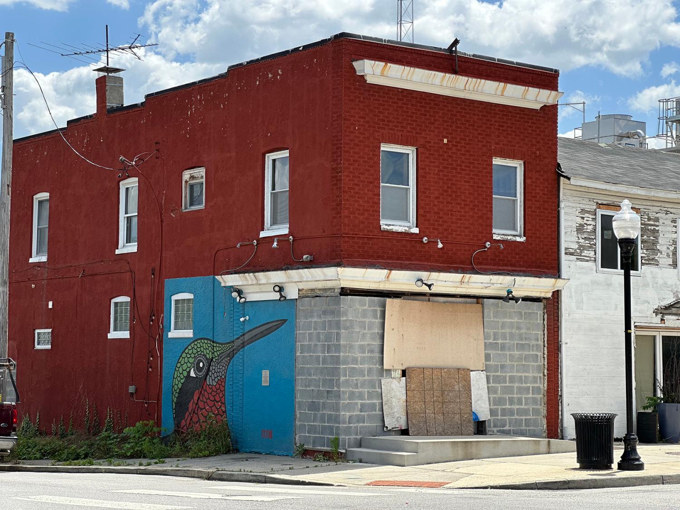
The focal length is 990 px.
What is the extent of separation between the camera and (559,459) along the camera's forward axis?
56.2ft

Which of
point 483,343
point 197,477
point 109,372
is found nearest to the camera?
point 197,477

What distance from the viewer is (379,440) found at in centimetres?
1744

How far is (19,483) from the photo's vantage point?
565 inches

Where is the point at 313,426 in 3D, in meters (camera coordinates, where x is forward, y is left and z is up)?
(18.12, 0.48, -3.13)

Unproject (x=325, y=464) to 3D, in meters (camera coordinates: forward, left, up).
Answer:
(16.97, 0.24, -3.59)

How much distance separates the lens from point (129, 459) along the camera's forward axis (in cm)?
1978

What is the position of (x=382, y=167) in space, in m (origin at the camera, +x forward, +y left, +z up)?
(18.78, -0.81, 1.67)

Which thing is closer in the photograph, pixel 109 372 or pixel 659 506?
pixel 659 506

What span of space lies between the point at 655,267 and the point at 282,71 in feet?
31.5

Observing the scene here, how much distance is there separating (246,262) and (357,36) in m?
4.99

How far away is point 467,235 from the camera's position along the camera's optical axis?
63.4 feet

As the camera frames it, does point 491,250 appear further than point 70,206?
No

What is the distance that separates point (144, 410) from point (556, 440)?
359 inches

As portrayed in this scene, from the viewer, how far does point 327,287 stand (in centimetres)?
1811

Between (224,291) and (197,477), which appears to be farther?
(224,291)

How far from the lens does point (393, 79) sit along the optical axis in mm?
18594

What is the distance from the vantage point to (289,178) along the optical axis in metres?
19.1

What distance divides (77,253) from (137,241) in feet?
7.66

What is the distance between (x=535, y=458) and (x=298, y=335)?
4.85 m

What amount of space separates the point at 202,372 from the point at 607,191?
962 cm

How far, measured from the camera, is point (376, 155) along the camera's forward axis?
18.5m

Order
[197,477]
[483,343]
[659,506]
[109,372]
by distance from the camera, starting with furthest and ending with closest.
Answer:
[109,372]
[483,343]
[197,477]
[659,506]
